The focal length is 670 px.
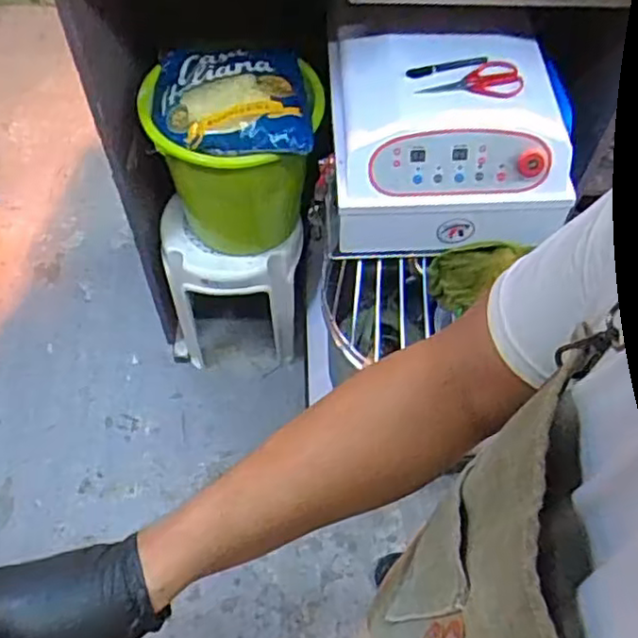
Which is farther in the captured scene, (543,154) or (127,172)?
(127,172)

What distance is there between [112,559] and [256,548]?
90 mm

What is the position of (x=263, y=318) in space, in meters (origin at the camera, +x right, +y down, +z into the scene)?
(-0.155, -0.001, 1.880)

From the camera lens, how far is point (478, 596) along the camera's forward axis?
359 millimetres

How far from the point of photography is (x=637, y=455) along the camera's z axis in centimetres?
28.5

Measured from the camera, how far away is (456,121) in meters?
1.015

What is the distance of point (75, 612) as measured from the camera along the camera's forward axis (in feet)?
1.278

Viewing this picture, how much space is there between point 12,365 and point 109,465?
419 millimetres

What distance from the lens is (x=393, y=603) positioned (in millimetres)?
487

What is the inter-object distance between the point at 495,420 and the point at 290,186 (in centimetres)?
92.8

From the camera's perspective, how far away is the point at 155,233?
1.443 meters

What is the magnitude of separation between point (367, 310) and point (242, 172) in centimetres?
34.4

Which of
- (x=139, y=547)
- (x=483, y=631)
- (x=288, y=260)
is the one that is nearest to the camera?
(x=483, y=631)

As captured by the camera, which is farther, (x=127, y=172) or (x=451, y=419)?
(x=127, y=172)

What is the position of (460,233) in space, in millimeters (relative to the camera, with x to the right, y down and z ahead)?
(227, -138, 1081)

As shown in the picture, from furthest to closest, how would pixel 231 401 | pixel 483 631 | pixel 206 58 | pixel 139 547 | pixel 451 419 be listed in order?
pixel 231 401, pixel 206 58, pixel 451 419, pixel 139 547, pixel 483 631

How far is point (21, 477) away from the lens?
161.5 centimetres

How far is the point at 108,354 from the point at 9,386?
0.262 meters

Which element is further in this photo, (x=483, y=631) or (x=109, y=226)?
(x=109, y=226)

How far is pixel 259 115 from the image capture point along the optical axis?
1.151m

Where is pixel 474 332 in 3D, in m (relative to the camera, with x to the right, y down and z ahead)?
(0.108, 0.010, 0.466)

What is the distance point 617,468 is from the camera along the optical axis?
293 mm

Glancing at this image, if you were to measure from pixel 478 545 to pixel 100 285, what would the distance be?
171.9 cm
